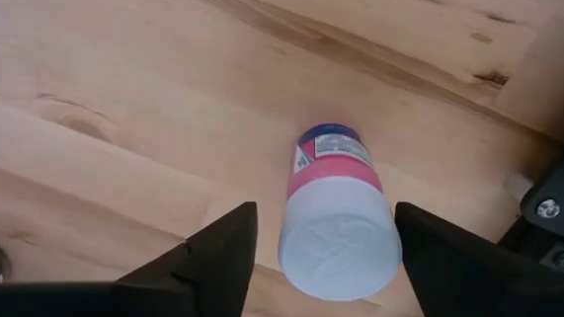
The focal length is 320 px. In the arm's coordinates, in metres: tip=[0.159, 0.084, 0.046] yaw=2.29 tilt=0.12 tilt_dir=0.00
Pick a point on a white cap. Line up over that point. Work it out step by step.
White cap: at (339, 238)
Going straight down, the gripper lands at: (330, 213)
Offset right in the image: about 0.003 m
Offset up in the image: about 0.004 m
Image right, in the arm's axes = (cos(yaw), sin(yaw)) = (cos(2.29), sin(2.29)) = (-0.659, 0.752)
Image up, in the arm's axes = (-sin(yaw), cos(yaw)) = (-0.752, -0.659)
Move = offset right * image right + offset up * image up = 0.003 * (-0.659, 0.752) + 0.004 * (-0.752, -0.659) = (-0.005, 0.000) m
Goal = tip + move = (0.159, 0.084) + (-0.005, 0.000) = (0.154, 0.084) m
Distance to move = sqrt((-0.005)^2 + 0.000^2) = 0.005 m
Lined up already (within 0.02 m)? 0.005 < 0.02, so yes
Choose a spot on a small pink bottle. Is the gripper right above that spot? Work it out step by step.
Small pink bottle: at (333, 212)
Going straight down, the gripper lands at: (330, 213)
Offset right in the image: about 0.001 m
Offset up in the image: about 0.011 m
Image right, in the arm's axes = (cos(yaw), sin(yaw)) = (cos(2.29), sin(2.29)) = (-0.659, 0.752)
Image up, in the arm's axes = (-sin(yaw), cos(yaw)) = (-0.752, -0.659)
Move = offset right * image right + offset up * image up = 0.001 * (-0.659, 0.752) + 0.011 * (-0.752, -0.659) = (-0.009, -0.006) m
Goal = tip + move = (0.159, 0.084) + (-0.009, -0.006) = (0.150, 0.078) m
Distance to move = sqrt((-0.009)^2 + (-0.006)^2) = 0.011 m
Lined up (within 0.02 m)? 0.011 < 0.02, so yes
